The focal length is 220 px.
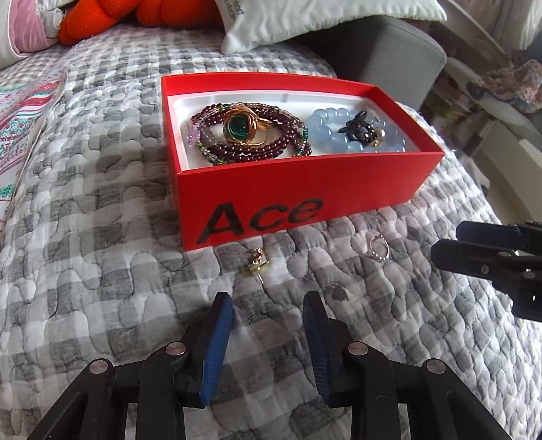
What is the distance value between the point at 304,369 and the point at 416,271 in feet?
0.345

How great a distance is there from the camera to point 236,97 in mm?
162

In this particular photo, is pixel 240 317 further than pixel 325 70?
No

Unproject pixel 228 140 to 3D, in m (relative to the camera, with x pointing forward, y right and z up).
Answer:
(0.131, -0.022, 0.041)

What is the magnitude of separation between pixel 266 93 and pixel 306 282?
0.129 meters

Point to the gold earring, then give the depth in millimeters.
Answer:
(256, 265), 137 millimeters

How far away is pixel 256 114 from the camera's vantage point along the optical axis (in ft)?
0.502

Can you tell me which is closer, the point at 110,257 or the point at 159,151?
the point at 110,257

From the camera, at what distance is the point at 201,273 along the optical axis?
0.129 metres

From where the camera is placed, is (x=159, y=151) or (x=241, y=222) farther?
(x=159, y=151)

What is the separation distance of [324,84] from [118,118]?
0.176m

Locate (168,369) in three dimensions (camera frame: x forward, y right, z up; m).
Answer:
(0.063, -0.030, -0.043)

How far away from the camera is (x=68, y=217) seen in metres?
0.125

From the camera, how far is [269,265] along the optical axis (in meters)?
0.140

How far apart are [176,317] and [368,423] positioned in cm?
9.6

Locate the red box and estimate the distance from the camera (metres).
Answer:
(306, 198), 0.137 metres

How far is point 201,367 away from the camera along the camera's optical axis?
0.217ft

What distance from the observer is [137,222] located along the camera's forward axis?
13.7cm

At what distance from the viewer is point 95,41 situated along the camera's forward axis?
363 millimetres
